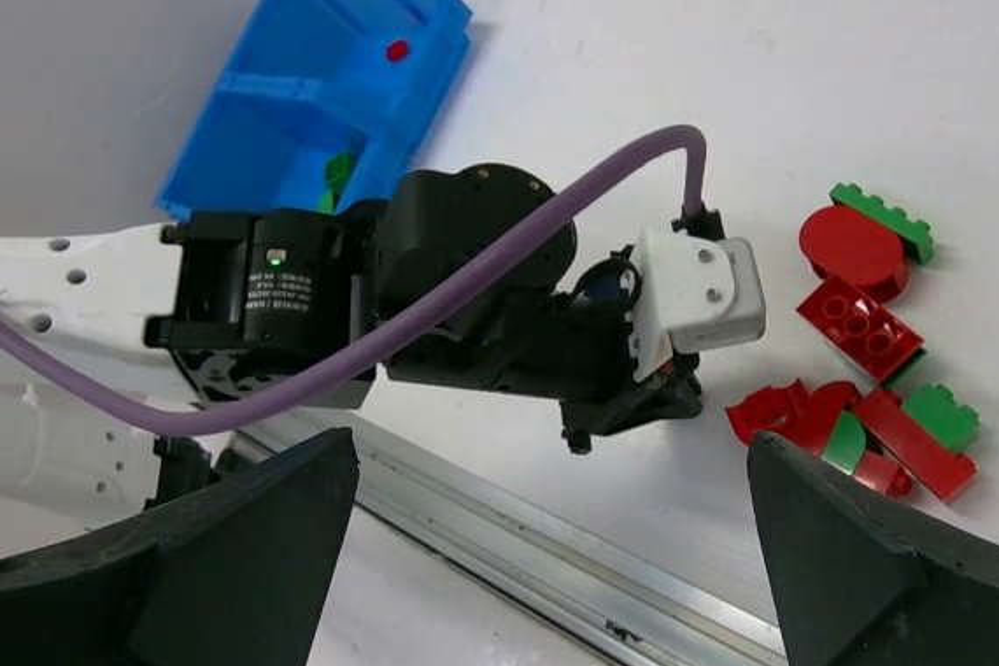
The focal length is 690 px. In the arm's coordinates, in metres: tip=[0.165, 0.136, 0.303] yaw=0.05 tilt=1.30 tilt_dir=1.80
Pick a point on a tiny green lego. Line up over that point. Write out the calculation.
Tiny green lego: pixel (917, 239)
Spot straight below the gripper: (844, 559)
Offset right in the image ≈ 0.067 m
Offset up in the image ≈ 0.165 m
Image right, in the arm's axes = (cos(yaw), sin(yaw)) = (cos(0.05), sin(0.05)) = (0.999, 0.050)
Image up, in the arm's axes = (-sin(yaw), cos(yaw)) = (-0.050, 0.999)
Move = offset right * image right + offset up * image up = 0.067 * (0.999, 0.050) + 0.165 * (-0.050, 0.999) = (0.059, 0.168) m
New position = tip + move = (0.165, 0.136) + (0.059, 0.168) = (0.224, 0.304) m
Length of the move = sqrt(0.059^2 + 0.168^2) = 0.178 m
Lined up before the move (within 0.02 m)? 0.178 >= 0.02, so no
